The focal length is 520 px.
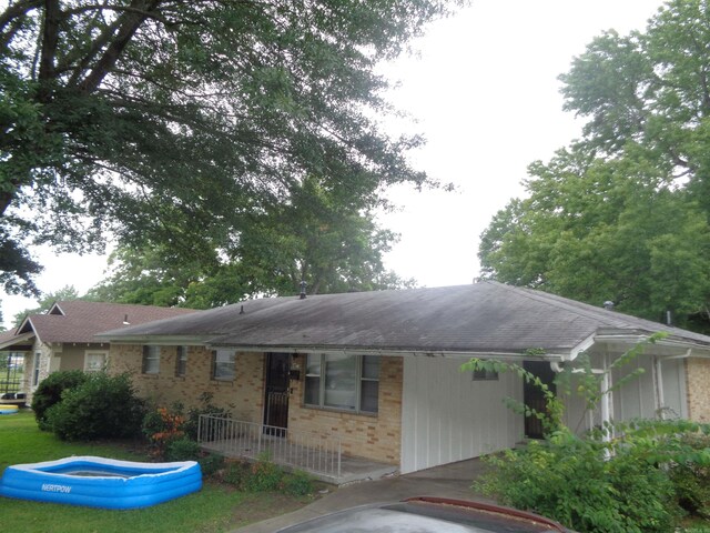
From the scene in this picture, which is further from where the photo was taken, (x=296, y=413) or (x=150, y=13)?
(x=296, y=413)

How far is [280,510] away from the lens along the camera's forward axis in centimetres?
796

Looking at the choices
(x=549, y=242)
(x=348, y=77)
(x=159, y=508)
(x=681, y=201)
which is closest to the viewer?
(x=159, y=508)

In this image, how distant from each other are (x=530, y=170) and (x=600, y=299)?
11195 mm

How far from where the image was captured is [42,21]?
10.6m

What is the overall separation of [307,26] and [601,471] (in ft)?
27.5

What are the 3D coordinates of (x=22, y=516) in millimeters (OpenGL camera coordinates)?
(-4911, -3697, -7695)

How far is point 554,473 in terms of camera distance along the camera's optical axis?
5559 mm

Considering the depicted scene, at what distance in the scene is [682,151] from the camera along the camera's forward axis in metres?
19.8

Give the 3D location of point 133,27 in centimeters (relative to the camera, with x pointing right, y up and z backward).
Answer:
(-424, 458, -998)

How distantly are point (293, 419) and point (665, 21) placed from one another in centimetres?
2259

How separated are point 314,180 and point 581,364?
317 inches

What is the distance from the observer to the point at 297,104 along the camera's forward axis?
29.7ft

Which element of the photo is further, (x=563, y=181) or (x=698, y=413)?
(x=563, y=181)

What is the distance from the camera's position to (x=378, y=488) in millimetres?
8641

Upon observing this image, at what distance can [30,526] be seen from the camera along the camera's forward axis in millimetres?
7266

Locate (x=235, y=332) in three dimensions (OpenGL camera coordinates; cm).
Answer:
(-305, -169, -1330)

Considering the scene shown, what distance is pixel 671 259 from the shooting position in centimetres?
1688

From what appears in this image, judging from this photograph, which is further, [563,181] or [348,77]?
[563,181]

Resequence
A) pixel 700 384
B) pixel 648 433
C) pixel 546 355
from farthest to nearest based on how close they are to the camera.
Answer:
pixel 700 384
pixel 546 355
pixel 648 433

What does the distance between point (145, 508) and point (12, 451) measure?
6892mm

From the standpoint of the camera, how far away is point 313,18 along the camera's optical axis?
950cm

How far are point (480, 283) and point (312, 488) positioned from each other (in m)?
6.80
